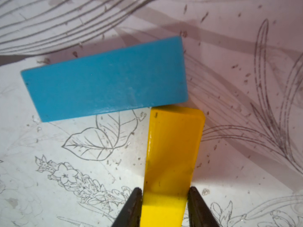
**Question:** How far does the yellow block seen at [173, 149] lie from the point of view of this shot?
A: 0.083 m
B: 0.157 m
**Answer:** A

**Question:** gripper axis vs the blue block seen at [104, 79]: inside 0.033 m?
A: Yes
B: No
**Answer:** B

**Question:** Teleop check: in the wrist view, should I jog up or down to line up with the yellow block seen at [173, 149], and how far?
A: down by 0.034 m
B: up by 0.034 m
**Answer:** B

**Question:** How far must the jaws travel forward to reach the level of the blue block seen at [104, 79], in meters?
**Answer:** 0.013 m

